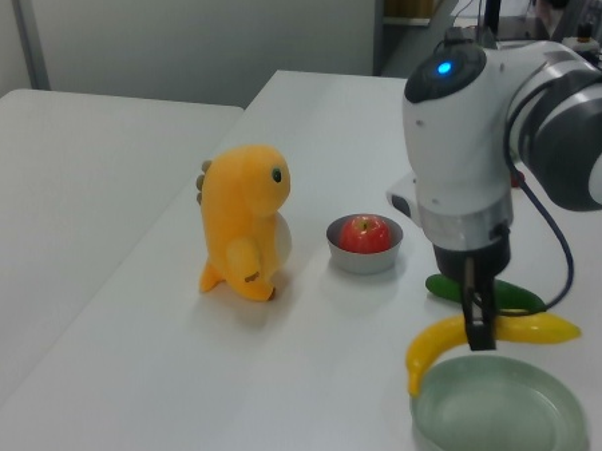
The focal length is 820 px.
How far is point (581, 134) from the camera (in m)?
0.642
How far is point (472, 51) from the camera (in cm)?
69.4
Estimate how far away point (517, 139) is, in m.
0.714
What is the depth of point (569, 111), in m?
0.660
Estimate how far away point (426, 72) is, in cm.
70.5
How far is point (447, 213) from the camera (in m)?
0.762
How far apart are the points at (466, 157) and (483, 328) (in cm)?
20.4
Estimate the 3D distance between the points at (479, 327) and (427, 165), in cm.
19.7
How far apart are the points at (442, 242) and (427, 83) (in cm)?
16.8
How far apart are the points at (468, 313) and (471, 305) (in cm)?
4.1
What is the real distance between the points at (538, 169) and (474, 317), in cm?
19.9
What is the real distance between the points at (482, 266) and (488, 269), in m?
0.010
